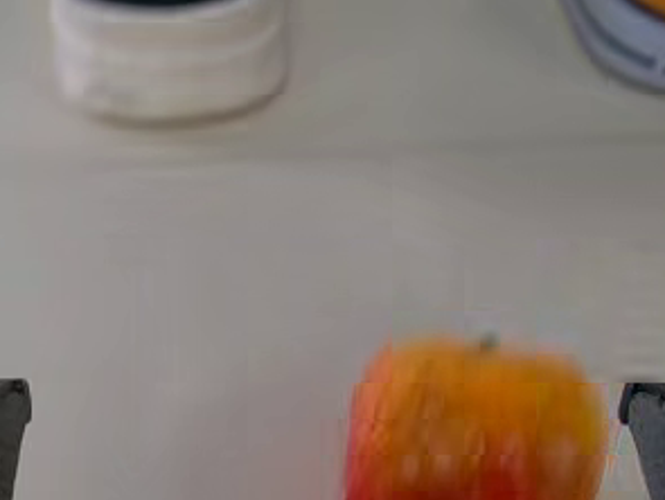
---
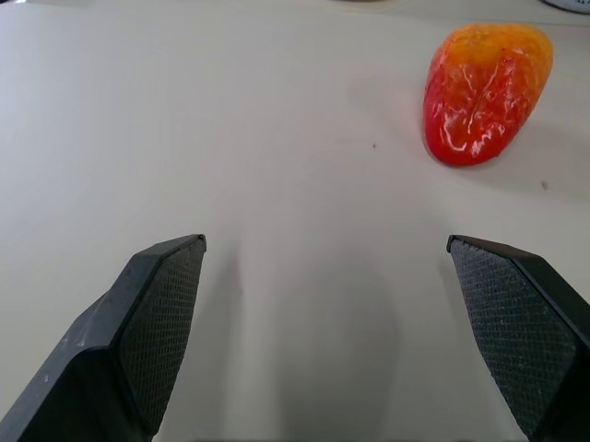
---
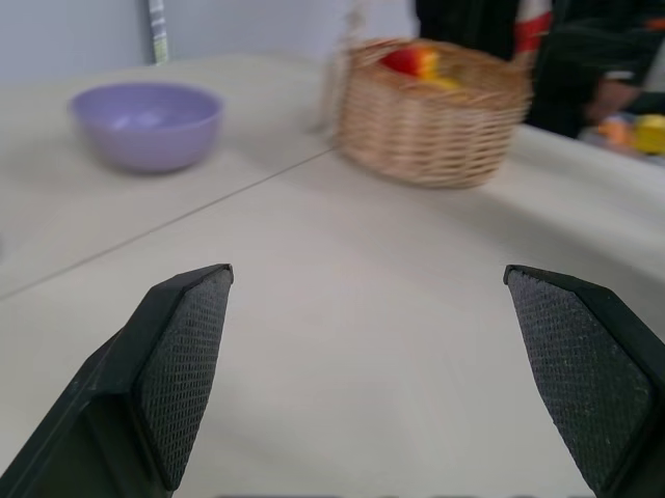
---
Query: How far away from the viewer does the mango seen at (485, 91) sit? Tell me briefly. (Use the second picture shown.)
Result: Close to 154 mm.
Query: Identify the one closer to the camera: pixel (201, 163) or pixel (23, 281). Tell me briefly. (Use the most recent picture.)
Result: pixel (23, 281)
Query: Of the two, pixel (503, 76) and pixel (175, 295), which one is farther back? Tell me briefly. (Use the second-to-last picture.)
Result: Pixel (503, 76).
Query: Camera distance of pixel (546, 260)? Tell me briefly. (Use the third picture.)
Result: 336 mm.
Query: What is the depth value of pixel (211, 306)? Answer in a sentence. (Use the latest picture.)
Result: It's 89 mm away.
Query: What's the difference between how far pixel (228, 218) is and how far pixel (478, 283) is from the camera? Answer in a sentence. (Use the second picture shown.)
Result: It's 55 mm deeper.
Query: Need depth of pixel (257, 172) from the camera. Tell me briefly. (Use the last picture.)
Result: 399 mm, roughly.
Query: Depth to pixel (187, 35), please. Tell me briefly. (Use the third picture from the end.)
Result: 305 mm or so.
